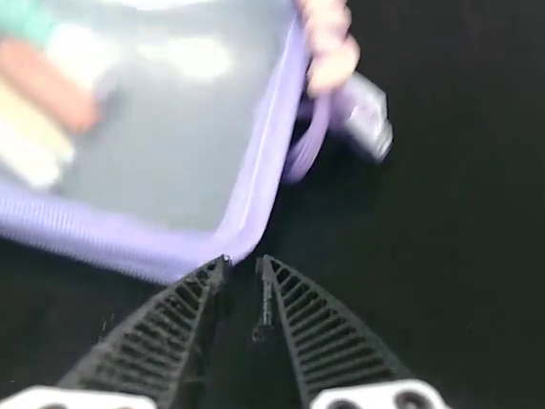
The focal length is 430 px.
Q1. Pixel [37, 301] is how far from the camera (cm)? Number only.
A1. 15.2

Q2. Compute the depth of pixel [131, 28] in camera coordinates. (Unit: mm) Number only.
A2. 191

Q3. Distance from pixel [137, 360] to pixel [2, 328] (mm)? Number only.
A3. 86

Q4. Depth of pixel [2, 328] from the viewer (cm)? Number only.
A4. 14.7

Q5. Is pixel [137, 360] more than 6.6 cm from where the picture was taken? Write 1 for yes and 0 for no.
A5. 1

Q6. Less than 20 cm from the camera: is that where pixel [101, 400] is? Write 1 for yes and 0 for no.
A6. 1

